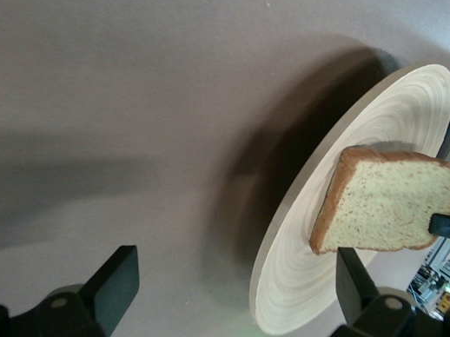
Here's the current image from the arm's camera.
The plate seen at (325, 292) — depth?

about 38.8 centimeters

Which side would I find the toast on relative to my fingers, left or right?

right

Along the gripper's pointing direction, would the toast lie beyond a 30 centimeters advance?

no

Where does the plate sit, left or right, with respect to the gripper?

right

